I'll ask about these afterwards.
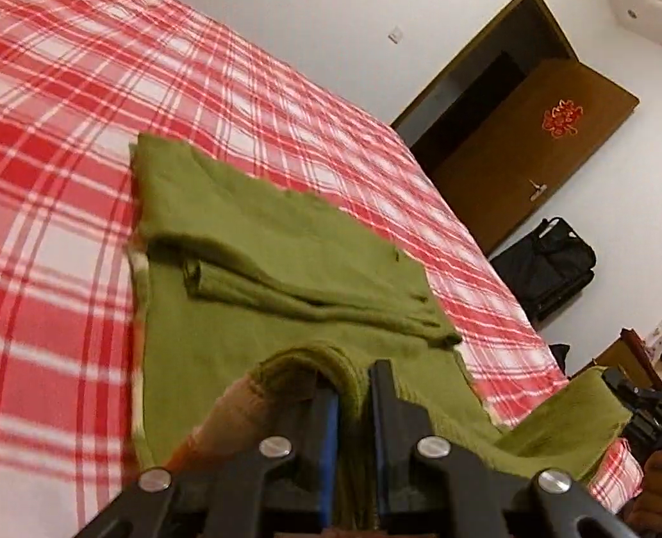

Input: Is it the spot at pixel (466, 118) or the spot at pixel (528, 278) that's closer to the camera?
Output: The spot at pixel (528, 278) is in front.
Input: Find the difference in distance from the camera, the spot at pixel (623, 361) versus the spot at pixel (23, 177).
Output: I'd say 1.11 metres.
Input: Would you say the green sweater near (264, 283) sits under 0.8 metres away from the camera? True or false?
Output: True
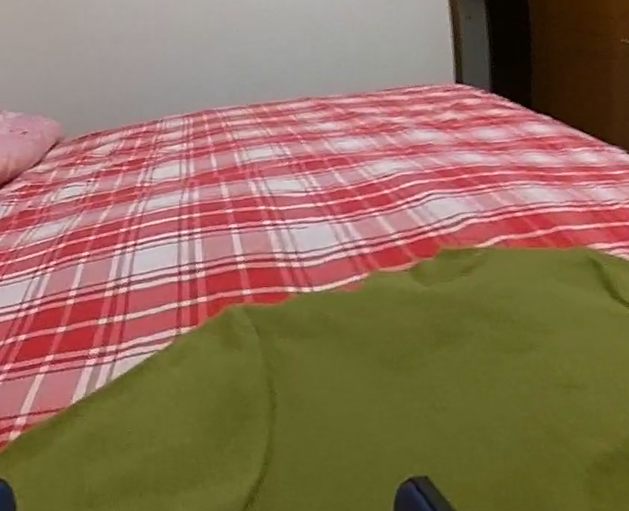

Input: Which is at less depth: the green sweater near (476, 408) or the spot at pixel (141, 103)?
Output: the green sweater near (476, 408)
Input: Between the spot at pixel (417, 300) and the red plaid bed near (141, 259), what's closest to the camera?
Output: The spot at pixel (417, 300) is in front.
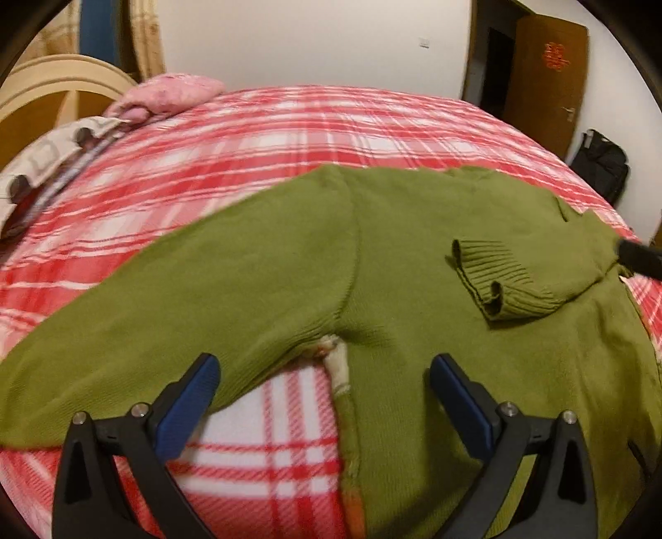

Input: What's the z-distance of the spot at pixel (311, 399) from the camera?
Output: Roughly 0.11 metres from the viewpoint.
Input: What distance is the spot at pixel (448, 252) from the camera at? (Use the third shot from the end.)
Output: It's roughly 0.86 metres from the lens.
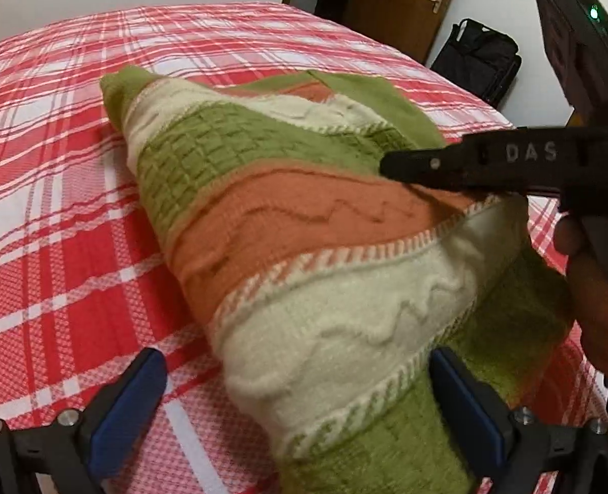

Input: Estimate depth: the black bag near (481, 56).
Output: Somewhere near 1.52 metres.
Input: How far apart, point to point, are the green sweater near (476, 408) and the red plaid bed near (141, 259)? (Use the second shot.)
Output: Around 0.33 metres, point to point.
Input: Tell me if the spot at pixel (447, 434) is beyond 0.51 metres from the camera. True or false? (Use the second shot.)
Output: False
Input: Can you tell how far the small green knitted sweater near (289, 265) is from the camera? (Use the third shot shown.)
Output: 0.15 metres from the camera.
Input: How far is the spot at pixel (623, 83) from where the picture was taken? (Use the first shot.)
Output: It's 2.10 metres away.
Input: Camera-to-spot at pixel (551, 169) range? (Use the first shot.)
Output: Maybe 2.39 metres.
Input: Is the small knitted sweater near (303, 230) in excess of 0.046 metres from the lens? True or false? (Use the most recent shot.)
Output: True
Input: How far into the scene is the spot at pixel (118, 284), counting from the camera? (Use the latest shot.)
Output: Maybe 0.12 metres.
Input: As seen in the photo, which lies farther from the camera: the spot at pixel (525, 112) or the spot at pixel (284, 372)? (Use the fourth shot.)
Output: The spot at pixel (525, 112), by depth.
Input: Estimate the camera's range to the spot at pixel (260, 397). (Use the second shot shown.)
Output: 0.25 metres.
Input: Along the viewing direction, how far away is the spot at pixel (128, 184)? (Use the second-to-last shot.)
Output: 0.26 metres from the camera.
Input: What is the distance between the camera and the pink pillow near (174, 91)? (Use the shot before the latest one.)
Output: It's 0.61 metres away.
